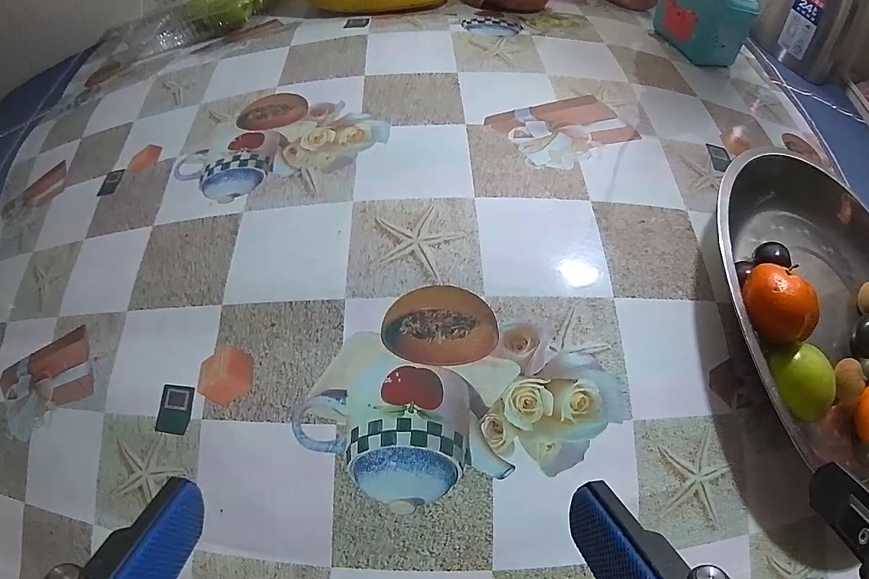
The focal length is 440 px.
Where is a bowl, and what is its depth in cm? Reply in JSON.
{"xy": [440, 326], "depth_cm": 20.4}
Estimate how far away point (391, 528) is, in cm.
17.4
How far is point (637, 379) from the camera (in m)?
0.182
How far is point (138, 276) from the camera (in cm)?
23.8
